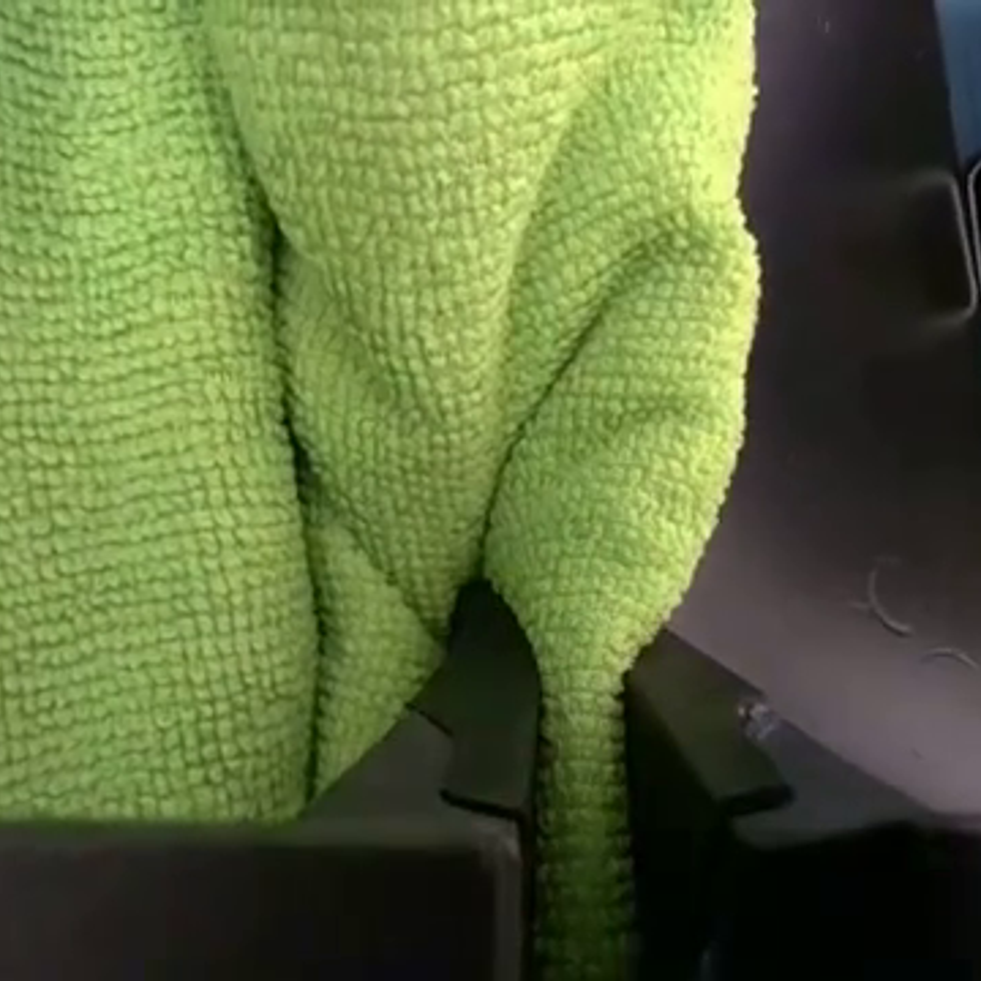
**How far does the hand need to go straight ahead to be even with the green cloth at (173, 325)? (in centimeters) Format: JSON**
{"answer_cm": 1.0}

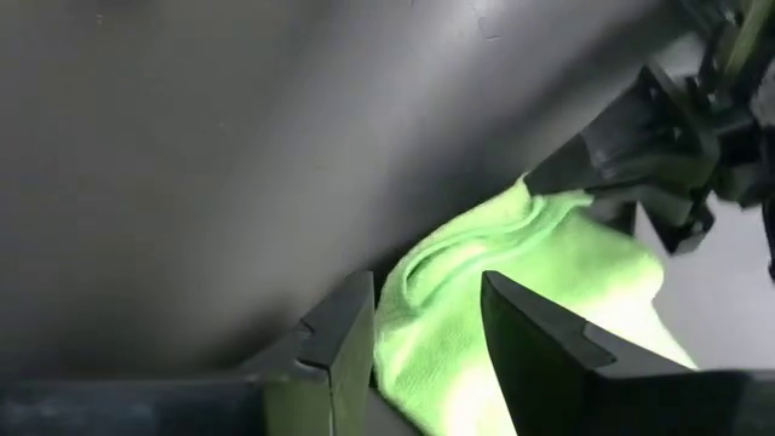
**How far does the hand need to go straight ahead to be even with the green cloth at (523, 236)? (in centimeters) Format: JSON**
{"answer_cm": 8.1}

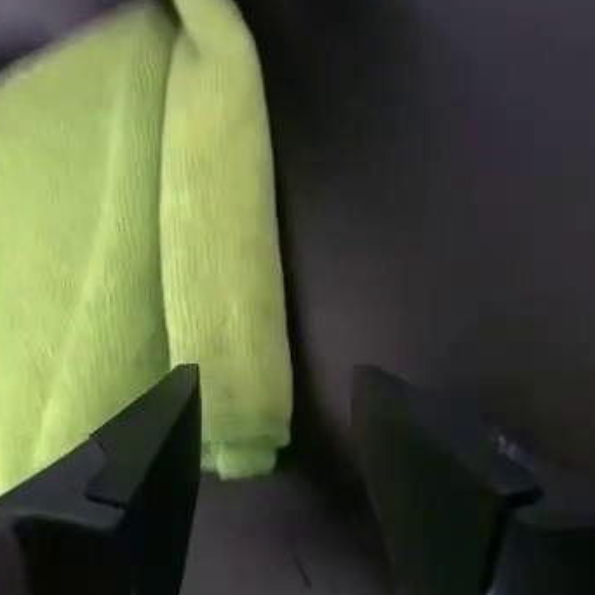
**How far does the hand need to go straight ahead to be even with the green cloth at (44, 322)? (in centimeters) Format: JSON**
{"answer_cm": 7.1}

